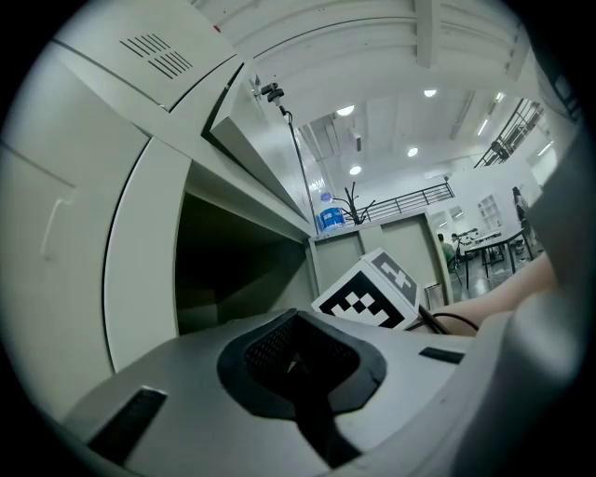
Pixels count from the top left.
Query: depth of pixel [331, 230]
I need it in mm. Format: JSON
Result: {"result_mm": 357}
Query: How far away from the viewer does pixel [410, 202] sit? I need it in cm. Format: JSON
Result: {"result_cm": 476.7}
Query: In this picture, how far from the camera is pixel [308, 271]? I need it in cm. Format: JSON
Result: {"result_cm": 31.7}
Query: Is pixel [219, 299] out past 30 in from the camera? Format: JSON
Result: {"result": false}
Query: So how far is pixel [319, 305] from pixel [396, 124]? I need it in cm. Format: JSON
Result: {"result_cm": 538.8}
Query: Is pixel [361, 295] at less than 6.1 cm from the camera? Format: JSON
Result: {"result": false}
